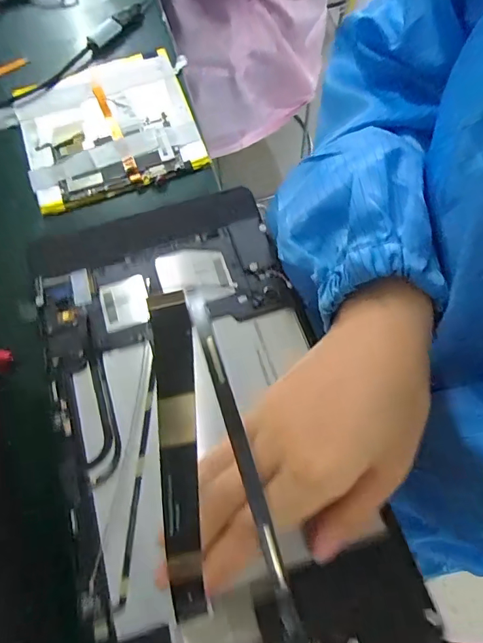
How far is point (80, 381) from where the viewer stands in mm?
240

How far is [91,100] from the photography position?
34.5 centimetres

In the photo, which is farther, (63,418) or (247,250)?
(247,250)

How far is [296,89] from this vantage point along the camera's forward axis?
0.922 metres

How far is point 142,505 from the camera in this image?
0.209 metres

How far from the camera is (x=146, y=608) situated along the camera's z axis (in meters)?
0.190

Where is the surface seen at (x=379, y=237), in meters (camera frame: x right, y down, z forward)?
(0.064, -0.038, 0.200)

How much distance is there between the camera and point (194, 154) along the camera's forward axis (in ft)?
1.074

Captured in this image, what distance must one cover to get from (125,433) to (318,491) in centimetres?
10.8

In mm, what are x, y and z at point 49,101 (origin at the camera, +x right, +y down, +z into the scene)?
(-154, -176, 349)

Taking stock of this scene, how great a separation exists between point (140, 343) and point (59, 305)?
0.185ft

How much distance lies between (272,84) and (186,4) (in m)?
0.217

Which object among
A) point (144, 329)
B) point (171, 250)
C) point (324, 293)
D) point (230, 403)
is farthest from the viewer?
point (171, 250)

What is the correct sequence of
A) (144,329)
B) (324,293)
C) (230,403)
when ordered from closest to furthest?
(230,403) < (324,293) < (144,329)

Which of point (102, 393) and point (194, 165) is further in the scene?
point (194, 165)

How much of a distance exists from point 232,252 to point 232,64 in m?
0.563

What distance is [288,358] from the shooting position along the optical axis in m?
0.248

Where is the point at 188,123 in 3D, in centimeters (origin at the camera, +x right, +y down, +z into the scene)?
(-4.1, -15.3, 33.9)

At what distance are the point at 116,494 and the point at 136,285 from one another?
11.8 cm

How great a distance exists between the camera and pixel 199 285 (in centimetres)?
26.2

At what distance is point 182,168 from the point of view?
0.325 m

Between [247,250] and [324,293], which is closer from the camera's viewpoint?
[324,293]

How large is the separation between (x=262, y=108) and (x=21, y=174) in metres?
0.666
